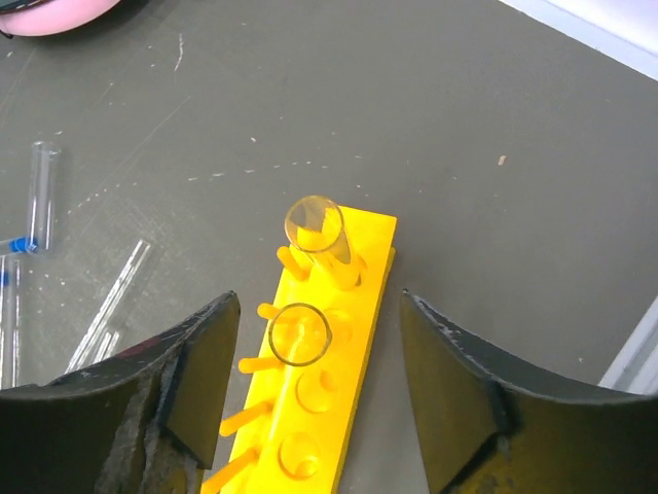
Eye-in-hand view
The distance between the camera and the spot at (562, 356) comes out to 27.6 centimeters.
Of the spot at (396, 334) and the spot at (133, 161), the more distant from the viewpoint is the spot at (133, 161).
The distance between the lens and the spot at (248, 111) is 34.9 centimeters.
